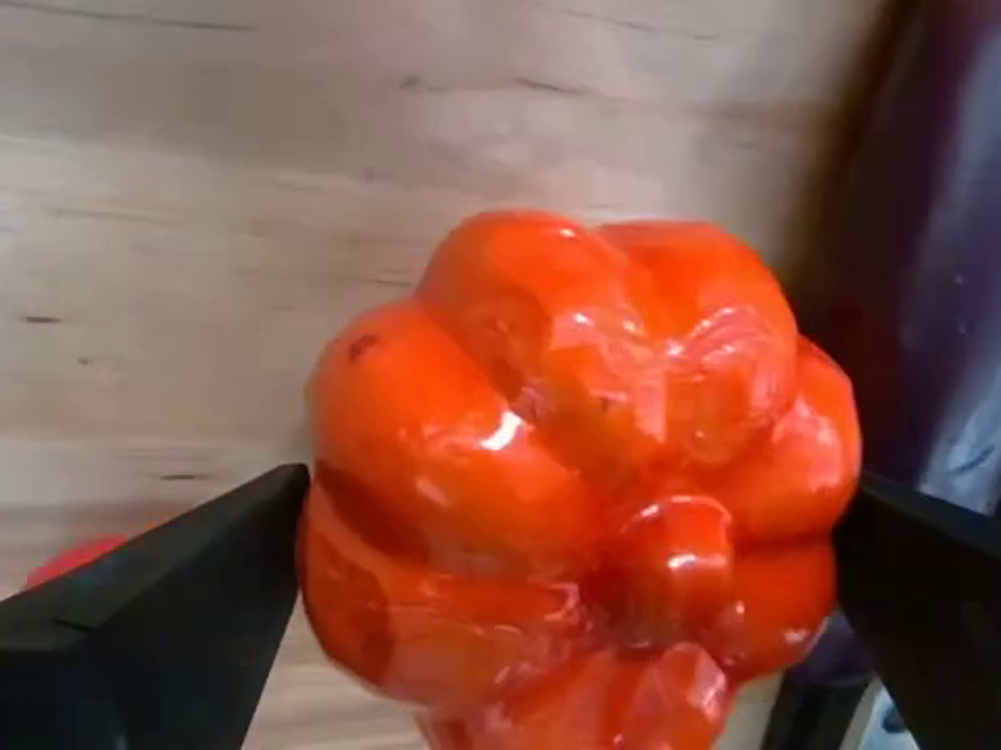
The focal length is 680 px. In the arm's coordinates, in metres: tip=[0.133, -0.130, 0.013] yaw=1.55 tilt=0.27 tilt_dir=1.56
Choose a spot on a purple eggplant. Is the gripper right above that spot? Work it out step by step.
Purple eggplant: pixel (995, 248)
Going straight down, the gripper lands at: (573, 491)
Error right in the image ≈ 0.073 m
Error up in the image ≈ 0.036 m
Image right, in the arm's axes = (cos(yaw), sin(yaw)) = (cos(1.55), sin(1.55)) = (0.021, 1.000)
Image up, in the arm's axes = (-sin(yaw), cos(yaw)) = (-1.000, 0.021)
Move = error right · image right + error up · image up = 0.073 · (0.021, 1.000) + 0.036 · (-1.000, 0.021) = (-0.034, 0.074) m
Target = tip + move = (0.133, -0.130) + (-0.034, 0.074) = (0.099, -0.056) m
Distance to move = √((-0.034)² + 0.074²) = 0.081 m
Lined up (within 0.02 m)? 0.081 ≥ 0.02, so no
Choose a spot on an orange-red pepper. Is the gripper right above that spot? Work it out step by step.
Orange-red pepper: pixel (580, 480)
Going straight down, the gripper lands at: (573, 491)
Error right in the image ≈ -0.010 m
Error up in the image ≈ 0.018 m
Image right, in the arm's axes = (cos(yaw), sin(yaw)) = (cos(1.55), sin(1.55)) = (0.021, 1.000)
Image up, in the arm's axes = (-sin(yaw), cos(yaw)) = (-1.000, 0.021)
Move = error right · image right + error up · image up = -0.010 · (0.021, 1.000) + 0.018 · (-1.000, 0.021) = (-0.018, -0.010) m
Target = tip + move = (0.133, -0.130) + (-0.018, -0.010) = (0.115, -0.140) m
Distance to move = √((-0.018)² + (-0.010)²) = 0.021 m
Lined up (within 0.02 m)? 0.021 ≥ 0.02, so no
